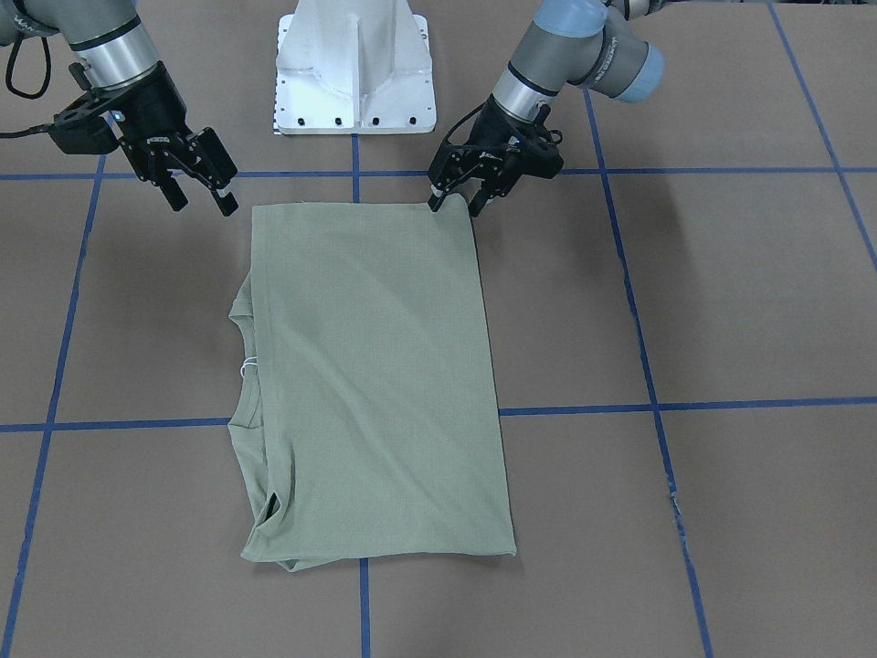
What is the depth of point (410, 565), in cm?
75.6
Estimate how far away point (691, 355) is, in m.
0.890
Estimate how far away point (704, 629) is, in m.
0.744
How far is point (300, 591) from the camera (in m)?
0.740
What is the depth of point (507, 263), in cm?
94.2
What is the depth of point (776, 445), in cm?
84.4
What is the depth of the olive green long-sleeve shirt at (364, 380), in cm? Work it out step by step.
Edges: (234, 390), (494, 370)
True size ≈ 35.0 cm
Size in the image = √((494 − 234)² + (390 − 370)²) = 261 px
Focal length ≈ 630 px
Depth = focal length × true size / size in the image = 630 × 35.0 / 261 = 84.5 cm
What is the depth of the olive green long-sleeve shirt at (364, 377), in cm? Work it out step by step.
Edges: (351, 198), (378, 556)
True size ≈ 51.3 cm
Size in the image = √((378 − 351)² + (556 − 198)²) = 359 px
Depth = focal length × true size / size in the image = 630 × 51.3 / 359 = 90.0 cm
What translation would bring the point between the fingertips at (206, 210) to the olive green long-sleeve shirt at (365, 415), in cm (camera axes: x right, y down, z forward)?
19.5, 25.6, 3.0
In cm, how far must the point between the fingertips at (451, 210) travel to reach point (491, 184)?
7.5
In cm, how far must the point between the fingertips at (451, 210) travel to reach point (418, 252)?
8.8
